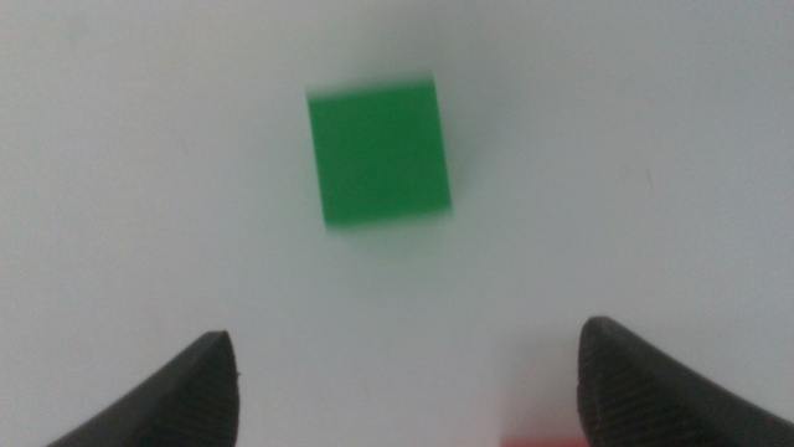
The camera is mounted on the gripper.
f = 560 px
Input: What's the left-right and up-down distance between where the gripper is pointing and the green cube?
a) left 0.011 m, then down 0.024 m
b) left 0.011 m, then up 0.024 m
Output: b
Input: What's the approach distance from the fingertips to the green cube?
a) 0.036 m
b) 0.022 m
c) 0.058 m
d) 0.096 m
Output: d
